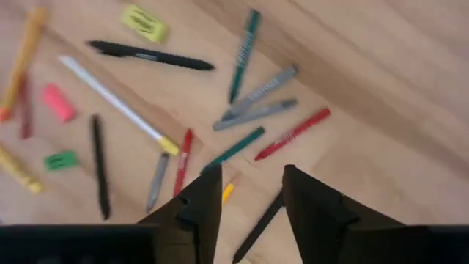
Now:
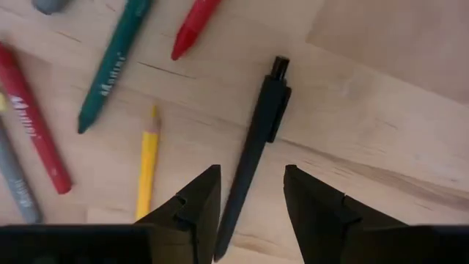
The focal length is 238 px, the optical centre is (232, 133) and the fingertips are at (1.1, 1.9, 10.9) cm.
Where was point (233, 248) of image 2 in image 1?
[245, 260]
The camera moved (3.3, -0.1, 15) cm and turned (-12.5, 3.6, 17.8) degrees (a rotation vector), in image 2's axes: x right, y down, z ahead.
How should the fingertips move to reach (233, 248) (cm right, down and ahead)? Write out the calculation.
In image 1: (245, 260)
Lens distortion: small
Corrected for the turn = (245, 260) rotated by (12.5, -3.6, -17.8) degrees = (257, 193)
Disparity in y = 193 - 248 = -55 px
Pixels from centre = 193 - 133 = 60 px
Depth = (focal length * move down - pixels from centre * move ahead) / disparity = (238 * (-0.1) - 60 * 15) / (-55) = (-23.8 - 900) / (-55) = -923.8 / (-55) = 16.8 cm
Right of the camera = (x - centre x) * depth / focal length = (233 - 232) * 16.8 / 238 = 0.1 cm
Down from the camera = (y - centre y) * depth / focal length = (248 - 133) * 16.8 / 238 = 8.1 cm
Offset = (right, down, depth) - fingertips = (0.1, 8.1, 16.8) - (1.1, 1.9, 10.9) = (-1.0, 6.2, 5.9) cm
Would the fingertips close on that exact spot? no
